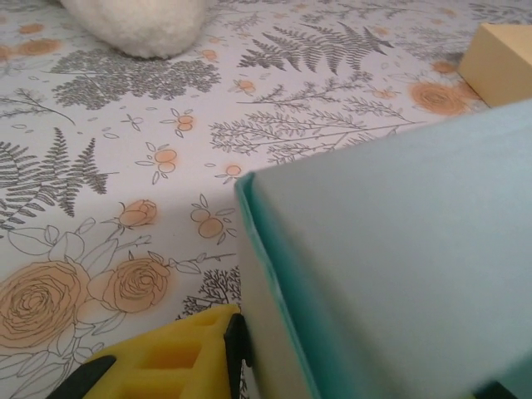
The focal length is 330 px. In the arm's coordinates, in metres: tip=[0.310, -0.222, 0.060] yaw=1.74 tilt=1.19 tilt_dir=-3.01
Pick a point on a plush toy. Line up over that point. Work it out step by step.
Plush toy: at (143, 28)
Where the gripper would land: (265, 363)
Gap right in the image ≈ -0.089 m
Gap up in the image ≈ 0.208 m
Image right, in the arm's axes = (cos(yaw), sin(yaw)) = (cos(1.74), sin(1.74)) = (-0.168, 0.986)
Image up, in the arm's axes = (-sin(yaw), cos(yaw)) = (-0.986, -0.168)
Move = gap right × image right + gap up × image up = -0.089 × (-0.168, 0.986) + 0.208 × (-0.986, -0.168) = (-0.190, -0.123) m
Goal = tip + move = (0.310, -0.222) + (-0.190, -0.123) = (0.120, -0.345) m
Length of the move = √((-0.190)² + (-0.123)²) = 0.226 m
Lined up before moving (within 0.02 m)? 0.226 ≥ 0.02, so no
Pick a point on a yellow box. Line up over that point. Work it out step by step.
Yellow box: at (495, 66)
Where the gripper would land: (265, 363)
Gap right in the image ≈ 0.175 m
Gap up in the image ≈ 0.201 m
Image right, in the arm's axes = (cos(yaw), sin(yaw)) = (cos(1.74), sin(1.74)) = (-0.168, 0.986)
Image up, in the arm's axes = (-sin(yaw), cos(yaw)) = (-0.986, -0.168)
Move = gap right × image right + gap up × image up = 0.175 × (-0.168, 0.986) + 0.201 × (-0.986, -0.168) = (-0.228, 0.139) m
Goal = tip + move = (0.310, -0.222) + (-0.228, 0.139) = (0.082, -0.083) m
Length of the move = √((-0.228)² + 0.139²) = 0.267 m
Lined up before moving (within 0.02 m)? 0.267 ≥ 0.02, so no
